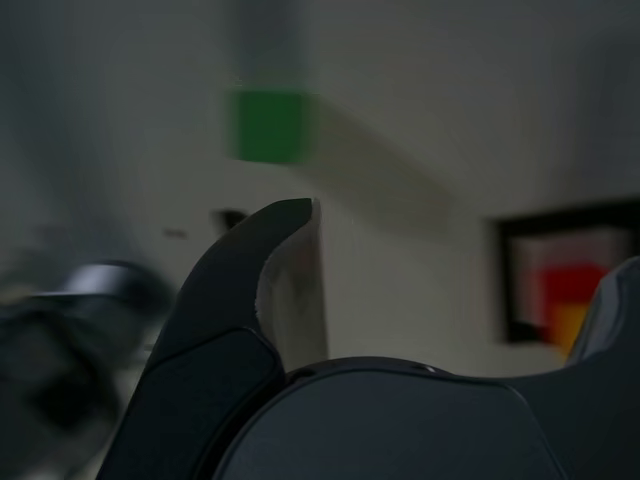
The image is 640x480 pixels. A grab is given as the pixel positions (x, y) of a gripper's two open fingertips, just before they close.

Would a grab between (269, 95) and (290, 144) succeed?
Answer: No

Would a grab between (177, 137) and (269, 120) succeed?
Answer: No

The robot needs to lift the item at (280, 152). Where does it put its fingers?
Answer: [[247, 53], [303, 183]]

